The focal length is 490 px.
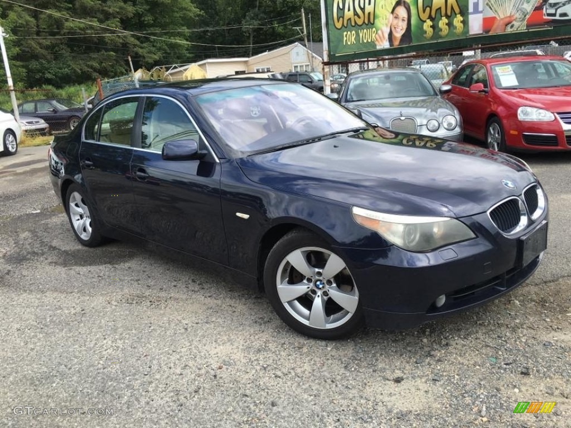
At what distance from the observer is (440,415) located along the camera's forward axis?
2305 millimetres

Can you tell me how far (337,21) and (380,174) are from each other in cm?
1186

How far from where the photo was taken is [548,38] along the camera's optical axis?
36.1 feet

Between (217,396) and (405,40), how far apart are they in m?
12.1

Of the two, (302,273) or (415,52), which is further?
(415,52)

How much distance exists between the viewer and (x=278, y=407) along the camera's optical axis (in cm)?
246

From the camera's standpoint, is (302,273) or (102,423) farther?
(302,273)

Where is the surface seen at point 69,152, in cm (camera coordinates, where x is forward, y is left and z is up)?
(494, 216, 62)

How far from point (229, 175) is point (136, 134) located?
126 centimetres

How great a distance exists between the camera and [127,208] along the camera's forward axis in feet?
13.6

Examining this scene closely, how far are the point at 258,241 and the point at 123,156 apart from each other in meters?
1.69

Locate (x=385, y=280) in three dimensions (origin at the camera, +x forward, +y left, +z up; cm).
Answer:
(257, -52, -35)

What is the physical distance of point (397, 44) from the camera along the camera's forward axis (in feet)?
42.5

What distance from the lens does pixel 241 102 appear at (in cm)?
379

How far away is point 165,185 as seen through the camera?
3.66m

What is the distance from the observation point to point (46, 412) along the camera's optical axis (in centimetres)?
258

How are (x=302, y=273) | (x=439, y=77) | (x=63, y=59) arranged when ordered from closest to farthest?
(x=302, y=273), (x=439, y=77), (x=63, y=59)

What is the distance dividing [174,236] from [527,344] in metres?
2.46

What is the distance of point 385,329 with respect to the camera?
2689 mm

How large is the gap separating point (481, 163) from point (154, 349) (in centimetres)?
239

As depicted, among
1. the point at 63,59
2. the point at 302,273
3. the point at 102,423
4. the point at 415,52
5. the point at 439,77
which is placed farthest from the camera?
the point at 63,59

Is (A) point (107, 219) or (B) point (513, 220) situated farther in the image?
(A) point (107, 219)

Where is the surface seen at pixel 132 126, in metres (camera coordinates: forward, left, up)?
(4.13, 1.28, 0.74)
